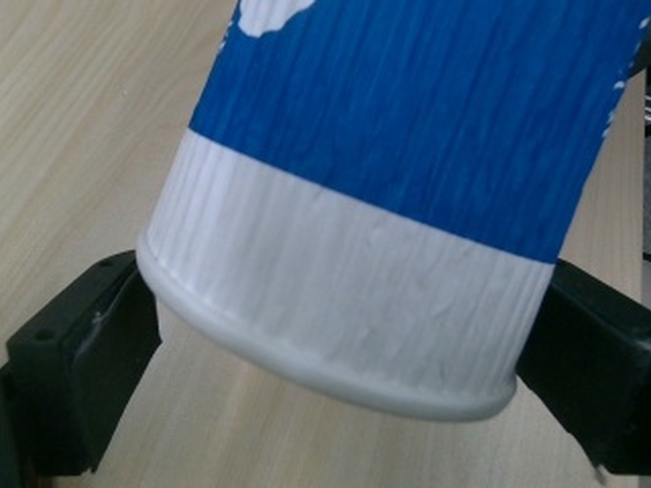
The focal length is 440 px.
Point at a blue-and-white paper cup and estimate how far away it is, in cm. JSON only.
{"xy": [352, 236], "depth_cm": 6.3}
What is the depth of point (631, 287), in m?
0.215
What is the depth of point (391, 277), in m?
0.064
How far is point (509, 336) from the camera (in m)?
0.067
